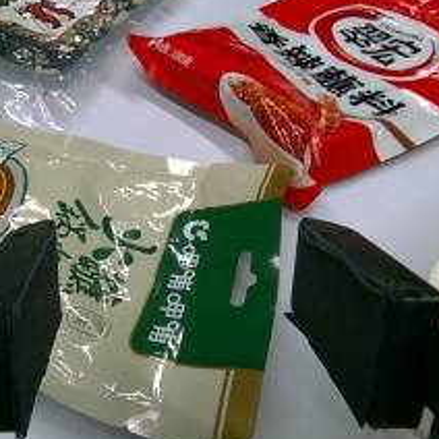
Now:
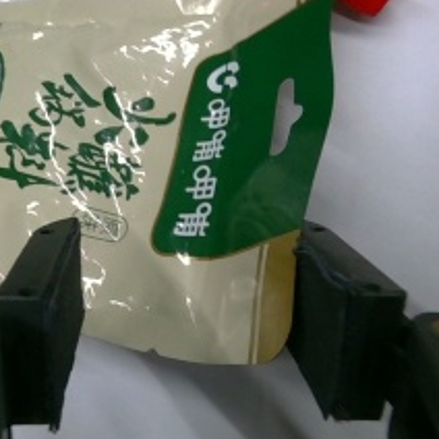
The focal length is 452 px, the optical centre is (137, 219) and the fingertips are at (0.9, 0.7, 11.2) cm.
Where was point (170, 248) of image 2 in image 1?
[144, 350]
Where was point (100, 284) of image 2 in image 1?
[84, 371]
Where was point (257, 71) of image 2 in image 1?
[223, 235]
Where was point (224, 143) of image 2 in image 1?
[193, 281]
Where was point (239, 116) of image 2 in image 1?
[206, 264]
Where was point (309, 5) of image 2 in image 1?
[266, 202]
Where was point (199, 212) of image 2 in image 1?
[169, 327]
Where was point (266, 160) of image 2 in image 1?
[228, 306]
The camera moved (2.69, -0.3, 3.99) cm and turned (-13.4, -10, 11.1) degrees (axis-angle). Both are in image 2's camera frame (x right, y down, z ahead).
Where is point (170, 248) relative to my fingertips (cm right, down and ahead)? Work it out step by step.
Same point in image 1: (144, 350)
Lens distortion: small
Without the rotation = (144, 350) rotated by (13.4, 10, -11.1) degrees = (237, 232)
Shift in x = 237 - 170 = 67 px
Pixels from centre = 237 - 137 = 100 px
Depth = (focal length × move right - pixels from centre × move ahead) / shift = (452 × 2.69 - 100 × 3.99) / 67 = (1215.88 - 399) / 67 = 816.88 / 67 = 12.2 cm
Right of the camera = (x - centre x) × depth / focal length = (170 - 137) × 12.2 / 452 = 0.9 cm
Down from the camera = (y - centre y) × depth / focal length = (248 - 219) × 12.2 / 452 = 0.8 cm
Offset = (right, down, depth) - fingertips = (0.9, 0.8, 12.2) - (0.9, 0.7, 11.2) = (0.0, 0.1, 1.0) cm
Would the fingertips close on that exact spot? maybe
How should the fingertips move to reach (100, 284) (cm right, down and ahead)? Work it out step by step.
Same point in image 1: (84, 371)
Lens distortion: small
Without the rotation = (84, 371) rotated by (13.4, 10, -11.1) degrees = (182, 260)
Shift in x = 182 - 100 = 82 px
Pixels from centre = 182 - 137 = 45 px
Depth = (focal length × move right - pixels from centre × move ahead) / shift = (452 × 2.69 - 45 × 3.99) / 82 = (1215.88 - 179.55) / 82 = 1036.33 / 82 = 12.6 cm
Right of the camera = (x - centre x) × depth / focal length = (100 - 137) × 12.6 / 452 = -1.0 cm
Down from the camera = (y - centre y) × depth / focal length = (284 - 219) × 12.6 / 452 = 1.8 cm
Offset = (right, down, depth) - fingertips = (-1.0, 1.8, 12.6) - (0.9, 0.7, 11.2) = (-1.9, 1.1, 1.4) cm
Would the fingertips close on that exact spot? maybe
